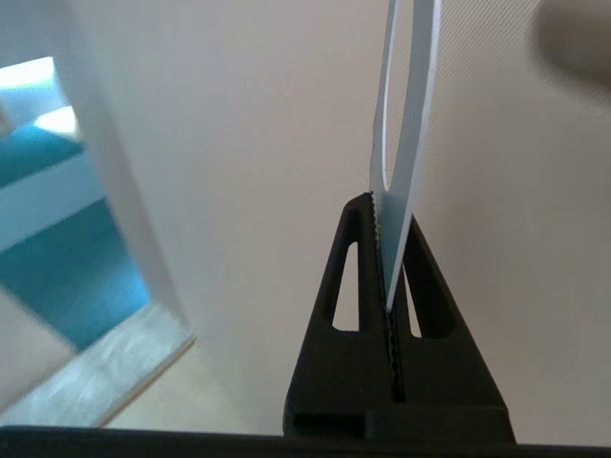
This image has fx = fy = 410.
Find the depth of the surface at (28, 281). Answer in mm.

1515mm

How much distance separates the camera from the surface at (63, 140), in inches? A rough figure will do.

96in

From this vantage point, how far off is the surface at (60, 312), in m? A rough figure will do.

1.38m

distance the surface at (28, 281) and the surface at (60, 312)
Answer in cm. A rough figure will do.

24cm

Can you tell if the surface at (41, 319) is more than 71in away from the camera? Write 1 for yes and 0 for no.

0

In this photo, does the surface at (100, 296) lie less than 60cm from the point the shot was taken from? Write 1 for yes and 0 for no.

0

